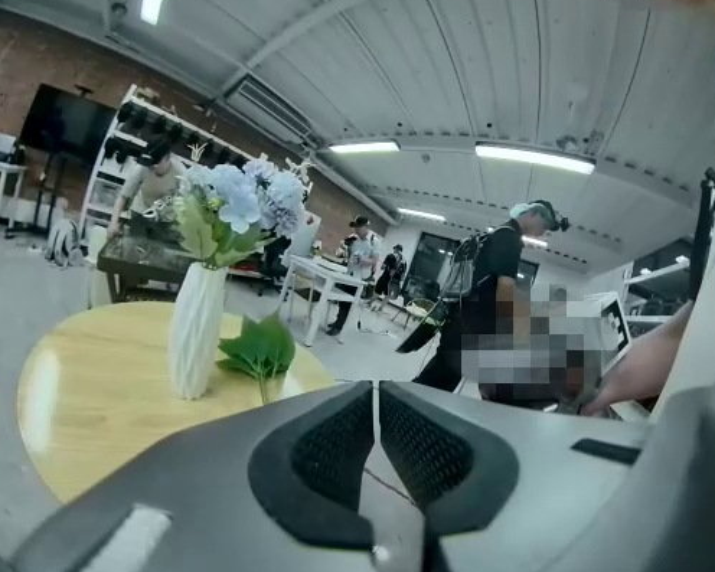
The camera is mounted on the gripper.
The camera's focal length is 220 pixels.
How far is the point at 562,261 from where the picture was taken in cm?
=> Close to 360 centimeters.
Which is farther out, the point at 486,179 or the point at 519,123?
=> The point at 486,179 is more distant.
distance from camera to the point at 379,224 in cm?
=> It's 514 centimeters away.
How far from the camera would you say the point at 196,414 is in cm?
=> The depth is 26 centimeters.
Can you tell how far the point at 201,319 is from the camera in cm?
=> The point at 201,319 sits about 26 centimeters away.
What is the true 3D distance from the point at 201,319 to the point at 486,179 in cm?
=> 380 centimeters
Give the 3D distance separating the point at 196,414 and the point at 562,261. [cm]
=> Roughly 580 centimeters.
